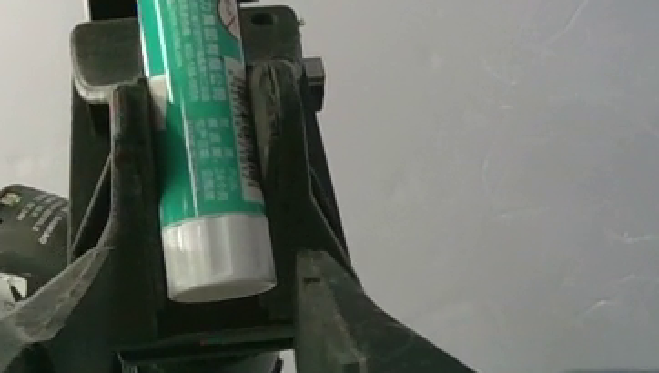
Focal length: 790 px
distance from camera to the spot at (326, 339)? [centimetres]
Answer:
That's 10 centimetres.
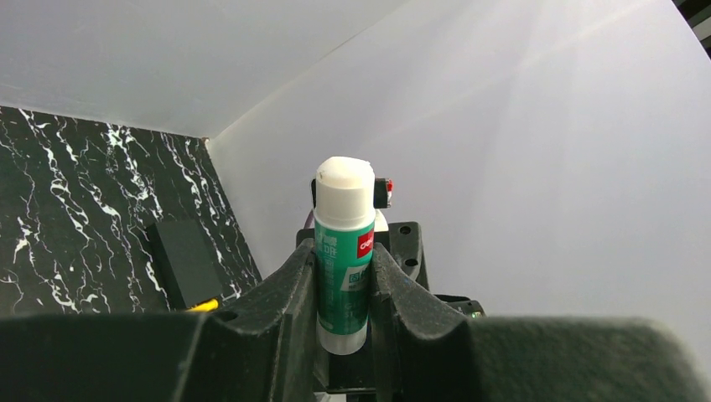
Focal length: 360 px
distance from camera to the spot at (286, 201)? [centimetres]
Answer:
That's 90 centimetres.
